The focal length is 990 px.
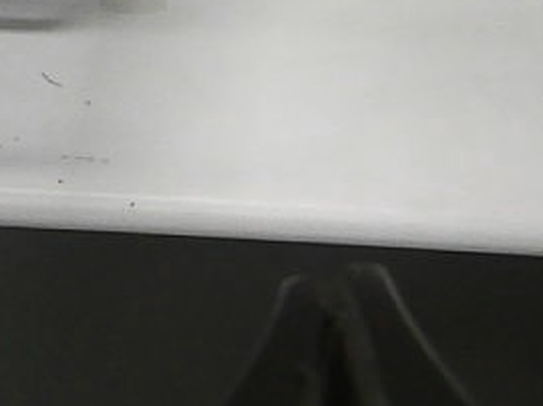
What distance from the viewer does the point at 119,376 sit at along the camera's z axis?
1.128m

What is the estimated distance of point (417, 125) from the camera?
41.5 cm

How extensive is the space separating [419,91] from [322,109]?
0.140 ft

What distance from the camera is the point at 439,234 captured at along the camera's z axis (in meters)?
0.398

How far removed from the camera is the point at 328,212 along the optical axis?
40.3 cm

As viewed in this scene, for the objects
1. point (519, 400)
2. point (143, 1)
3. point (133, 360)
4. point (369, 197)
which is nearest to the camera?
point (369, 197)

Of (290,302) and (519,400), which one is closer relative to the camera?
(290,302)

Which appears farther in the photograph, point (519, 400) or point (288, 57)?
point (519, 400)

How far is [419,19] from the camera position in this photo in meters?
0.437

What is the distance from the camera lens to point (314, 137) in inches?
16.39

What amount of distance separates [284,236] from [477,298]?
2.295ft

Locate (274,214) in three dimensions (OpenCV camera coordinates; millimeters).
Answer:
(1, 4, 405)

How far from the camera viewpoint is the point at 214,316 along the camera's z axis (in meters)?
1.108

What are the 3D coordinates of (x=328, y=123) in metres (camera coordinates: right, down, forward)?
(0.024, -0.033, 0.418)

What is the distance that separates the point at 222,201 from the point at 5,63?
119 millimetres

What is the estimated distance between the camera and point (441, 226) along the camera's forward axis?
39.7 centimetres

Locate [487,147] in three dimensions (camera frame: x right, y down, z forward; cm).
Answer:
(9.0, -2.3, 40.9)

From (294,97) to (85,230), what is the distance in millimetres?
103

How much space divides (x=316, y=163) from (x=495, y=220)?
0.076 meters

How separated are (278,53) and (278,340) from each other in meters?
0.346

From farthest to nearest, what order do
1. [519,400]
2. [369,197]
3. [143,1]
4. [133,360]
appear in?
[133,360] > [519,400] > [143,1] > [369,197]

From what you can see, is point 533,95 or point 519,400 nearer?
point 533,95

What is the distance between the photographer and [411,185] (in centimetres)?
40.4
